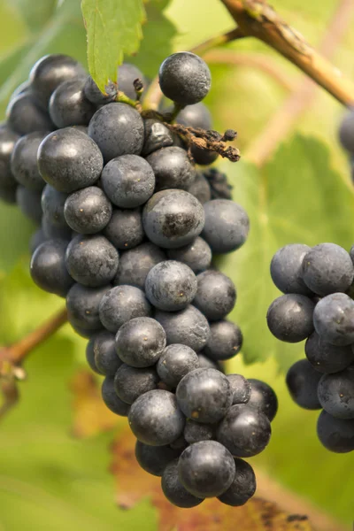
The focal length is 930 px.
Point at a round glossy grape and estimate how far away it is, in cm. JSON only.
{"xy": [123, 306], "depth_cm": 23.2}
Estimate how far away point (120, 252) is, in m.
0.245
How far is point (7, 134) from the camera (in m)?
0.278
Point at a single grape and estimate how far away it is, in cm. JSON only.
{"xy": [69, 160], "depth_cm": 23.3}
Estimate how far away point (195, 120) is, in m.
0.272
